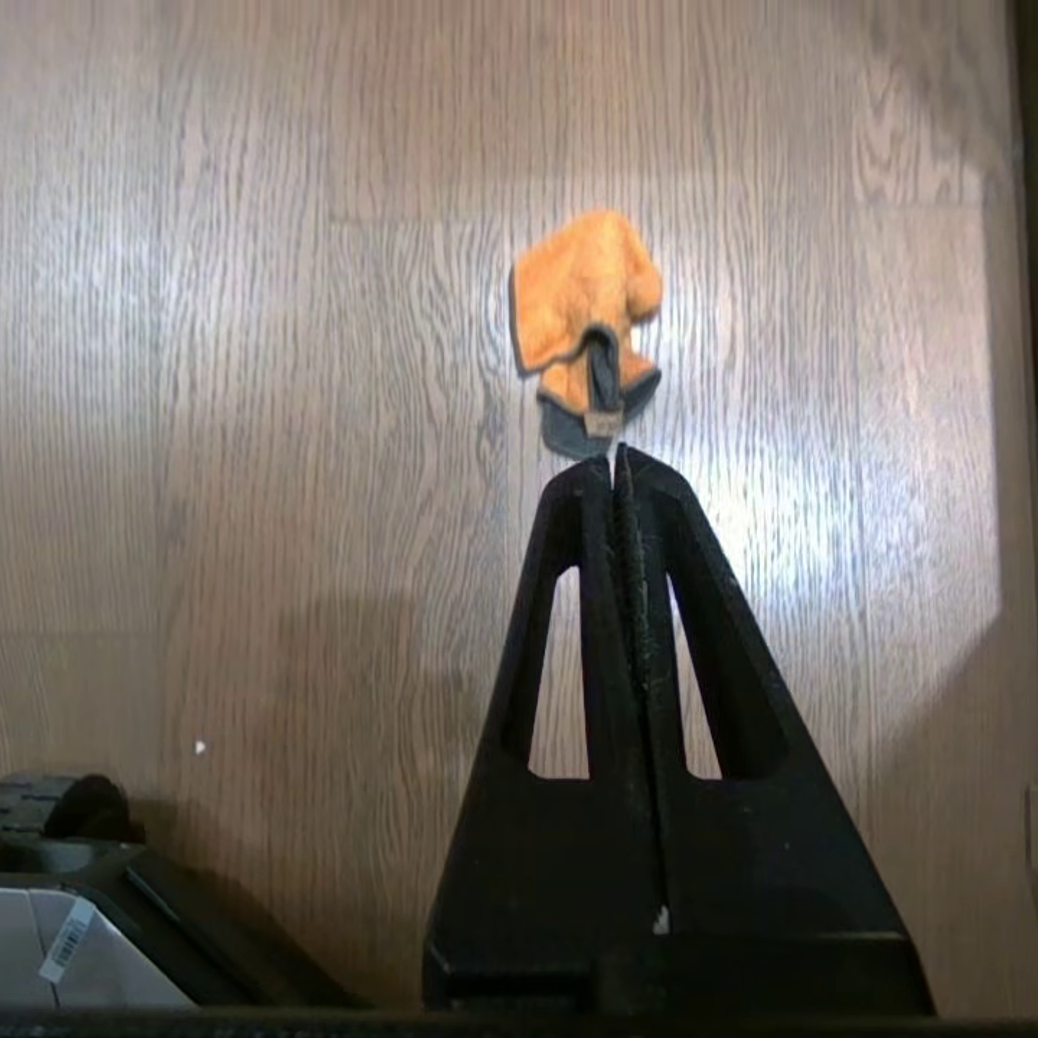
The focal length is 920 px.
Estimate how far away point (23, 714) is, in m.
0.656
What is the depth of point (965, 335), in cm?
66.0
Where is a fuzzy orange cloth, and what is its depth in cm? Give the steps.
Location: (584, 278)
Edge pixels: (516, 355), (659, 274)
Size in the image = sqrt((659 - 516)**2 + (355 - 274)**2) = 164 px
Actual size ~ 11.6 cm
Depth = focal length * actual size / size in the image = 920 * 11.6 / 164 = 65.1 cm
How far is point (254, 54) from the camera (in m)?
0.682
